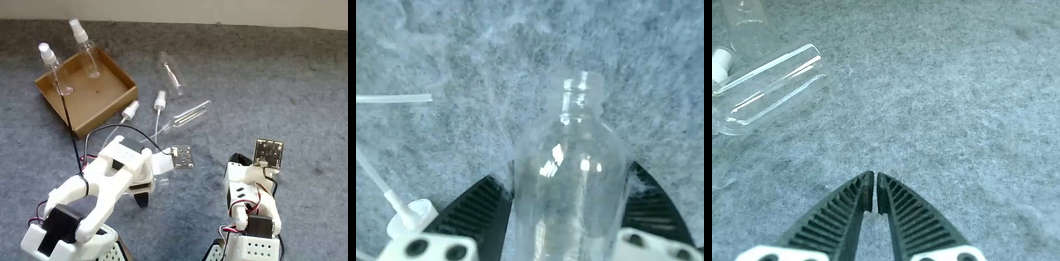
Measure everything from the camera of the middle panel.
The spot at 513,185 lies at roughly 112 millimetres from the camera.
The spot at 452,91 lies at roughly 105 millimetres from the camera.
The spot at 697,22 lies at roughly 89 millimetres from the camera.
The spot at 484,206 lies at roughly 96 millimetres from the camera.
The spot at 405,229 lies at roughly 120 millimetres from the camera.
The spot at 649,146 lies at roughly 111 millimetres from the camera.
